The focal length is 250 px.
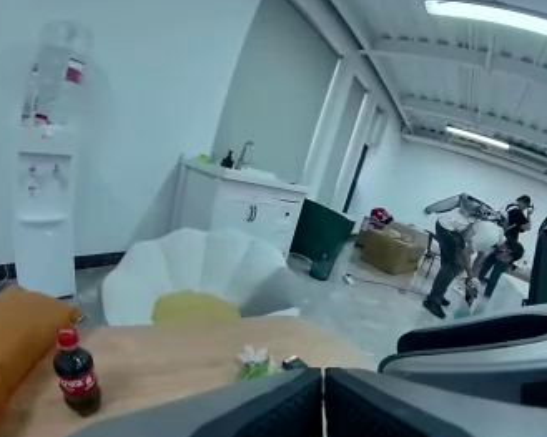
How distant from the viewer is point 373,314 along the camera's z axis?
1.778 metres

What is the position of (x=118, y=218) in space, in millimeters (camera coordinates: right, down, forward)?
(-1006, -18, 1561)

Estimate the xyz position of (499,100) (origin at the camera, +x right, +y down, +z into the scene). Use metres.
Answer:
(3.052, -1.796, 2.535)

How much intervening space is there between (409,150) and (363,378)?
515.7cm

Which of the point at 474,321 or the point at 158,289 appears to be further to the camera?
the point at 158,289

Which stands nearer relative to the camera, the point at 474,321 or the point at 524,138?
the point at 474,321

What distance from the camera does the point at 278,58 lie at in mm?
2191

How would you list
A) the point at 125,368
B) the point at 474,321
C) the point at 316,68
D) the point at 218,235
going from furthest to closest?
the point at 316,68, the point at 218,235, the point at 125,368, the point at 474,321

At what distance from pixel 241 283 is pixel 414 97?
4388 mm

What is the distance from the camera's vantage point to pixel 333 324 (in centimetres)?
154.2

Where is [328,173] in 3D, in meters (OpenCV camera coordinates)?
(0.772, -0.656, 3.533)

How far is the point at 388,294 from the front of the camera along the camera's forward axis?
2.239m

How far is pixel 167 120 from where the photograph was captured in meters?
1.608

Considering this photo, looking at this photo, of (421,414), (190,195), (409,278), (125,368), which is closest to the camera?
(421,414)

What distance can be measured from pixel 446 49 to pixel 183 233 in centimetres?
315.5

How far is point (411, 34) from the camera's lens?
7.524ft

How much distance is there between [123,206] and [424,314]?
2.601 m

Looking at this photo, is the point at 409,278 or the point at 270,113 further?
the point at 409,278

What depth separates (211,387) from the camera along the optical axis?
42.4cm

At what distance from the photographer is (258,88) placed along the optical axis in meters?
2.164

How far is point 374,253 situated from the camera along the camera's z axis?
314.4cm

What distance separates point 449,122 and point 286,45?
10.718 feet

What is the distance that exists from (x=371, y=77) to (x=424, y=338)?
410.5 cm
